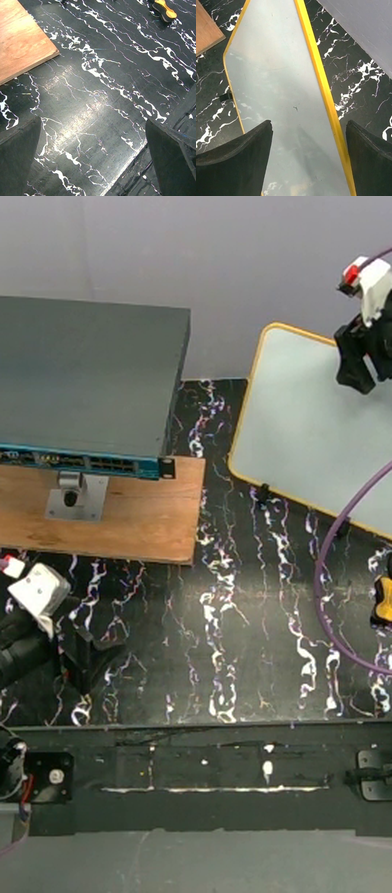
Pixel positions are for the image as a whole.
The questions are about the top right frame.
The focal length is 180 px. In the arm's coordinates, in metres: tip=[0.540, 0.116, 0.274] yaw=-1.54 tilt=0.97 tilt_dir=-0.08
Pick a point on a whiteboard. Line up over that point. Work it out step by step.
Whiteboard: at (276, 81)
Spot straight below the gripper: (308, 122)
Gap right in the picture ≈ -0.028 m
Gap up in the picture ≈ 0.042 m
Picture right, in the arm's axes = (cos(yaw), sin(yaw)) = (cos(-1.54), sin(-1.54)) = (0.031, -1.000)
Picture up, in the arm's axes = (-sin(yaw), cos(yaw)) = (1.000, 0.031)
Move = gap right × picture right + gap up × picture up = -0.028 × (0.031, -1.000) + 0.042 × (1.000, 0.031) = (0.041, 0.029) m
Goal = tip + move = (0.540, 0.116) + (0.041, 0.029) = (0.581, 0.145) m
Length of the move = √(0.041² + 0.029²) = 0.050 m
Lined up to begin with (within 0.02 m)? 0.050 ≥ 0.02, so no
